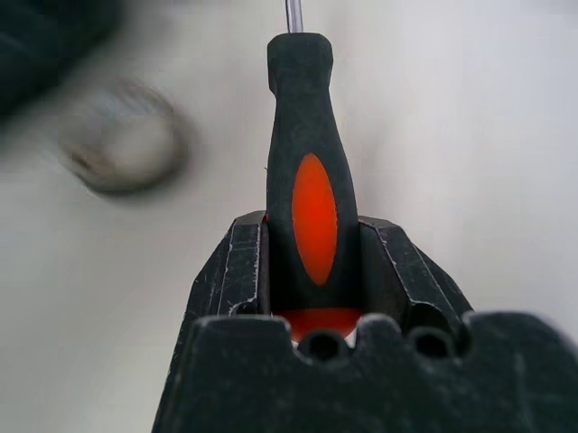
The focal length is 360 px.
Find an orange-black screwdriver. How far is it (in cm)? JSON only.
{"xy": [312, 209], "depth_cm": 8.5}
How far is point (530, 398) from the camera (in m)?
0.048
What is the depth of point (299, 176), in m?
0.087
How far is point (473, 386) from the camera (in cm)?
5.0
